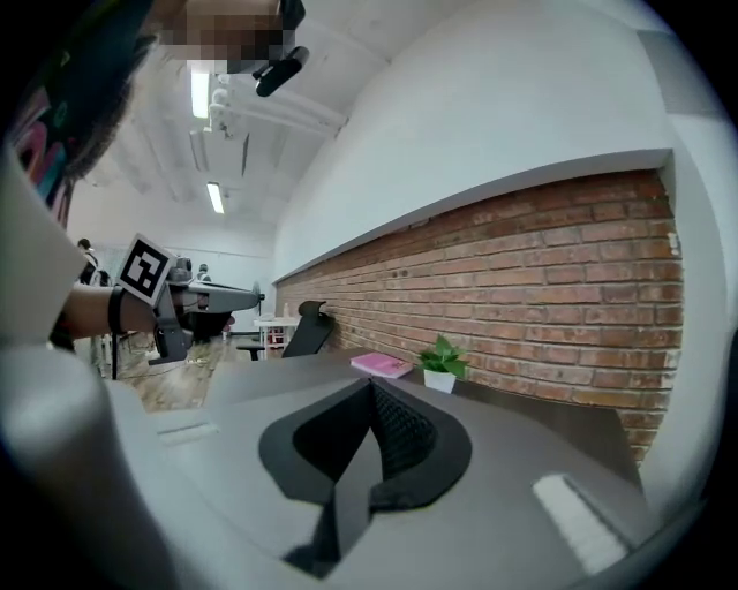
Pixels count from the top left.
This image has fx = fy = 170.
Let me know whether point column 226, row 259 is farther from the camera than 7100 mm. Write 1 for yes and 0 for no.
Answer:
0
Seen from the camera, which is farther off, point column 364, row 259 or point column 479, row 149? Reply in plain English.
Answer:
Of point column 364, row 259 and point column 479, row 149, the camera is farther from point column 364, row 259.
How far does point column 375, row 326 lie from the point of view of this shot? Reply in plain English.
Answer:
From where the picture was taken, point column 375, row 326 is about 1001 mm away.
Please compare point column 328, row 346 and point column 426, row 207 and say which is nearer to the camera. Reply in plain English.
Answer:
Weighing point column 328, row 346 against point column 426, row 207 for camera distance, the nearer is point column 426, row 207.
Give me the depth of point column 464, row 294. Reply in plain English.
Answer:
From the viewpoint of this photo, point column 464, row 294 is 609 mm away.
